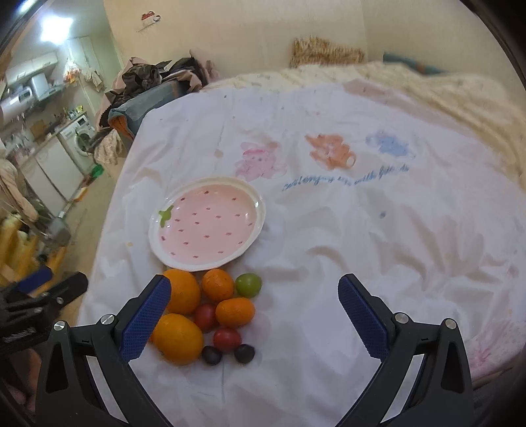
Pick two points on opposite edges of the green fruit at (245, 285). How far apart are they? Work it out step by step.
True size ~ 3.3 cm
Edge pixels: (234, 285), (261, 285)
Size in the image = 261 - 234 = 27 px
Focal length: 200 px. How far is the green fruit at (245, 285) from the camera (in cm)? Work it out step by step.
Depth = focal length * true size / size in the image = 200 * 3.3 / 27 = 24.4 cm
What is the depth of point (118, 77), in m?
0.734
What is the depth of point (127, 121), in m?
0.453
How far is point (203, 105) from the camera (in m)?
0.678
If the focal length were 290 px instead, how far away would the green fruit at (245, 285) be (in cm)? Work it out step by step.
Depth = focal length * true size / size in the image = 290 * 3.3 / 27 = 35.4 cm
